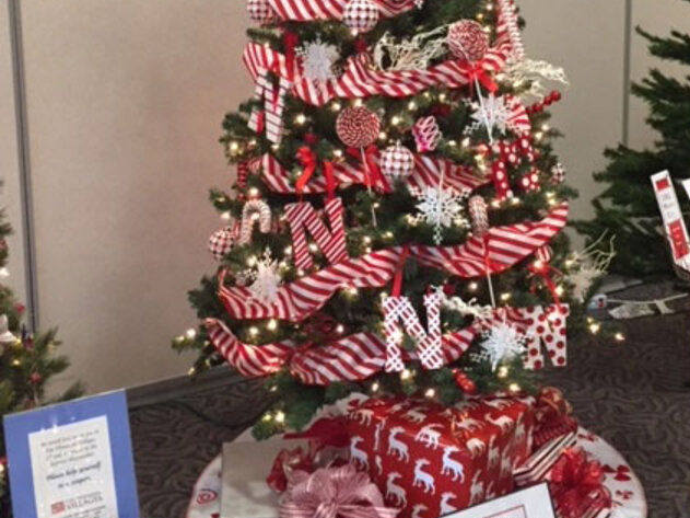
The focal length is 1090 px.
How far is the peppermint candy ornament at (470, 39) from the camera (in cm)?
234.0
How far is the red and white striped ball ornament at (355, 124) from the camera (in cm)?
233.4
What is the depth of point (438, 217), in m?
2.367
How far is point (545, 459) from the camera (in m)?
2.492
